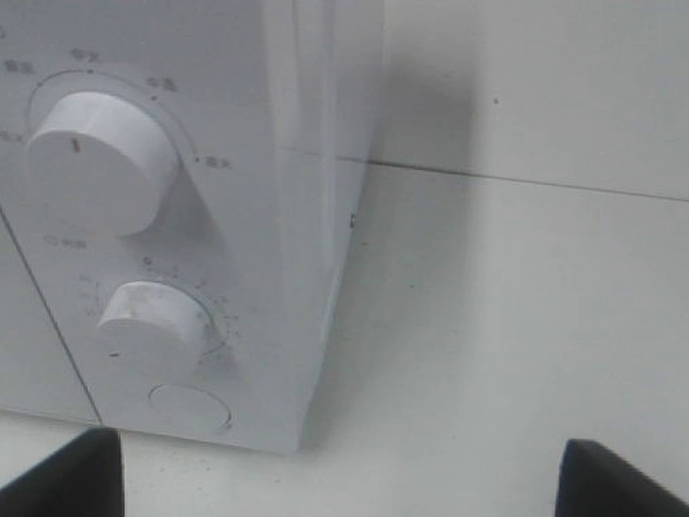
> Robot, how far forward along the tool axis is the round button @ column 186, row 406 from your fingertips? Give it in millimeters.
Still 159 mm.
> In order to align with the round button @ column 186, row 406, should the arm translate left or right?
Should be left.
